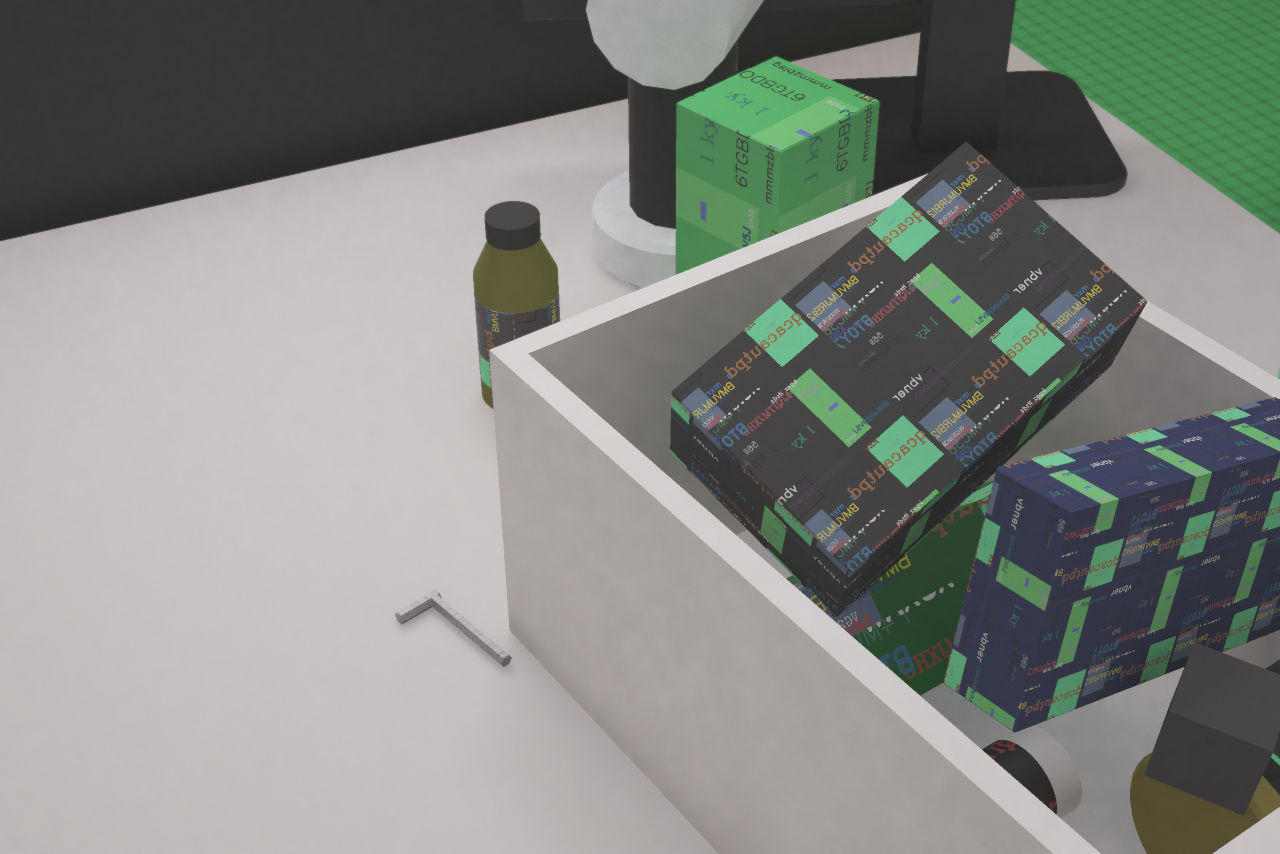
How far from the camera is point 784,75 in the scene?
955mm

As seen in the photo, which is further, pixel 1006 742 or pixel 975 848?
pixel 1006 742

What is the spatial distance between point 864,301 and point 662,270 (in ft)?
1.267

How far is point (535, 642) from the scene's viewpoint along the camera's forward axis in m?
0.874

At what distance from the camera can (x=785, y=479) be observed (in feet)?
2.338

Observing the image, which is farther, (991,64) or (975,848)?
(991,64)

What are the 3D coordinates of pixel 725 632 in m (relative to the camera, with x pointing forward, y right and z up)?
(0.706, 0.033, -0.080)

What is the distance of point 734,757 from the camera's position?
2.427 ft

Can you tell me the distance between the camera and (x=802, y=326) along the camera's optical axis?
737mm

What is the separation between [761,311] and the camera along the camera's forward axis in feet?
2.849

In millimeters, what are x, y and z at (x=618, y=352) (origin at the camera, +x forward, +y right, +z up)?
(824, -10, 34)

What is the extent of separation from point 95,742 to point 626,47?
48.3 cm

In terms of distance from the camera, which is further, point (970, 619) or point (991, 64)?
point (991, 64)

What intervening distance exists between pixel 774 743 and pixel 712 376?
0.482 ft

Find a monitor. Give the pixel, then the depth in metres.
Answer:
[966, 103], 1.227 metres

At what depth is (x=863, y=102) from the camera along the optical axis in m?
0.931

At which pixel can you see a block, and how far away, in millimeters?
(1218, 729), 669 millimeters

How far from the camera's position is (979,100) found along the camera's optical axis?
4.022ft

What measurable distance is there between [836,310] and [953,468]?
0.267ft
